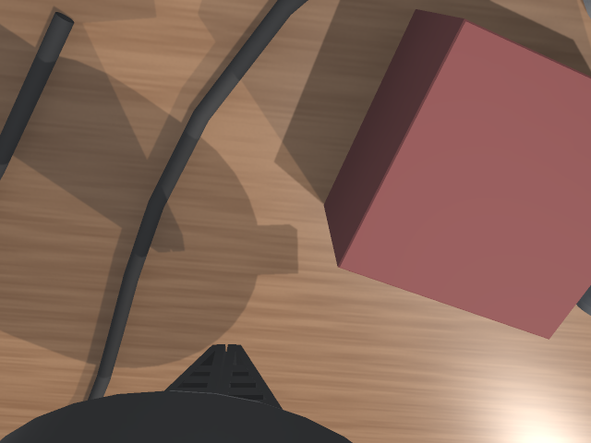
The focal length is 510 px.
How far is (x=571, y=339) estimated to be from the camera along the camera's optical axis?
166 millimetres

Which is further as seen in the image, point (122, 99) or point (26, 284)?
point (26, 284)

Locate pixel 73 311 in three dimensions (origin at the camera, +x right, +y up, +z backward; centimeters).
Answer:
(-6.8, -2.8, -15.4)

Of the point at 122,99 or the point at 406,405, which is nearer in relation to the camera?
the point at 122,99

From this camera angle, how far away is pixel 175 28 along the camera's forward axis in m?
0.121

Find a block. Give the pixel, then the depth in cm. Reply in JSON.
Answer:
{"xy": [495, 175], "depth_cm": 10.3}

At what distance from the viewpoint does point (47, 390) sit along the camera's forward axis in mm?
167

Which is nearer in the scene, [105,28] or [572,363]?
[105,28]

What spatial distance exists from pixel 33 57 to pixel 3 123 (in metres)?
0.020

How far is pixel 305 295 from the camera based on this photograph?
6.11 inches

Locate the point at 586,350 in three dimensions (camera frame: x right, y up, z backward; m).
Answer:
(0.096, -0.042, -0.169)

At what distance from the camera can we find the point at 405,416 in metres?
0.178

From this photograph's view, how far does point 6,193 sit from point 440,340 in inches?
5.37

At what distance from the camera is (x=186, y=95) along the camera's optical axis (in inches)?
5.03

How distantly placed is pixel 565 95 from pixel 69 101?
0.113 meters

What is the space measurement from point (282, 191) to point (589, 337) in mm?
112

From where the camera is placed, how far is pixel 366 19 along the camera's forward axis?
0.122 m

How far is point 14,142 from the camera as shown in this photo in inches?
5.02
